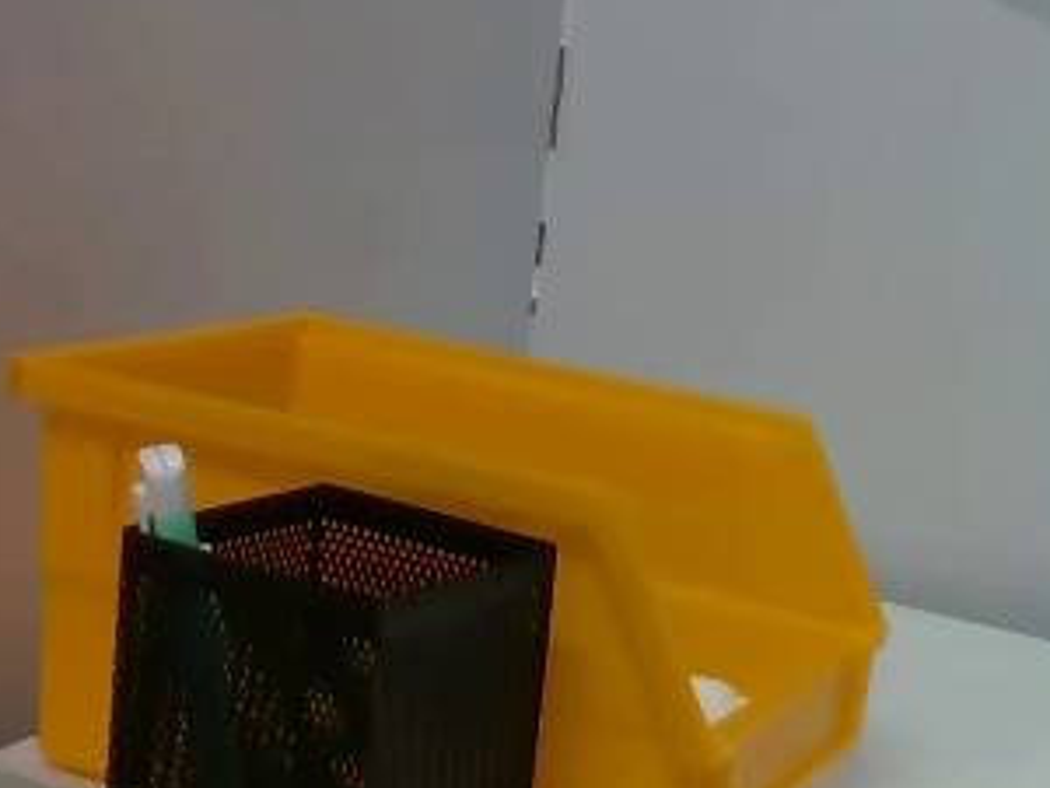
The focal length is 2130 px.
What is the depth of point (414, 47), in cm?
80.7
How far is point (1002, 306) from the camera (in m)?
0.890
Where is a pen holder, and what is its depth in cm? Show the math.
Pixel: (334, 670)
Edge pixels: (112, 711), (533, 757)
Size in pixels = √((533 − 112)² + (757 − 711)²) = 424 px
True size ≈ 9.5 cm
Depth = focal length × true size / size in pixels = 2130 × 9.5 / 424 = 47.7 cm
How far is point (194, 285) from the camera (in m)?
0.716
